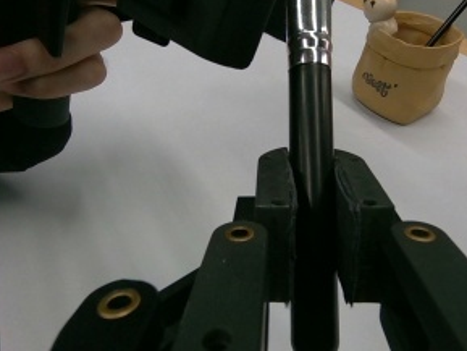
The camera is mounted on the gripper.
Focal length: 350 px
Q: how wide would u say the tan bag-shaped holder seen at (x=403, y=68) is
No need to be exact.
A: 7 centimeters.
